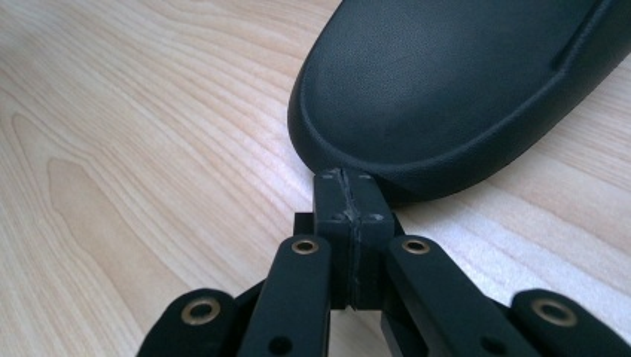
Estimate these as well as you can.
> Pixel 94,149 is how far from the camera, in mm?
~171 millimeters
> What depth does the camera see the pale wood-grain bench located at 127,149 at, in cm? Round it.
~17 centimeters
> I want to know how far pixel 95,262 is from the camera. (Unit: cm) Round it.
~14 centimeters
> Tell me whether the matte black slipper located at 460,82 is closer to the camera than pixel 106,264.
yes
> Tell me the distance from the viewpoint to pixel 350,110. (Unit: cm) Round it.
~10 centimeters
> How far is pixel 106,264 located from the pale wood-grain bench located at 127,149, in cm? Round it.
~6 centimeters
